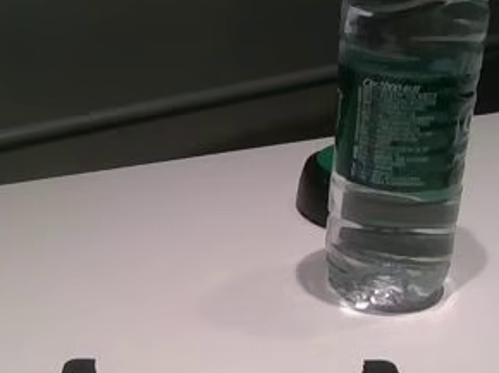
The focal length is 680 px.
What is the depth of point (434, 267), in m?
0.325
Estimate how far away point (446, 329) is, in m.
0.318
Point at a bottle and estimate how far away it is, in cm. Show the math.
Location: (415, 9)
Edge pixels: (340, 48), (481, 59)
Apparent span = √((481 − 340)² + (59 − 48)²) = 141 px
Real span ≈ 5.9 cm
Depth = focal length × real span ÷ apparent span = 680 × 5.9 ÷ 141 = 28.5 cm
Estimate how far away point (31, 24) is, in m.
0.857
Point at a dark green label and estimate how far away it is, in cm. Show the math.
Location: (403, 121)
Edge pixels: (339, 115), (466, 136)
Apparent span = √((466 − 339)² + (136 − 115)²) = 129 px
Real span ≈ 5.7 cm
Depth = focal length × real span ÷ apparent span = 680 × 5.7 ÷ 129 = 30.0 cm
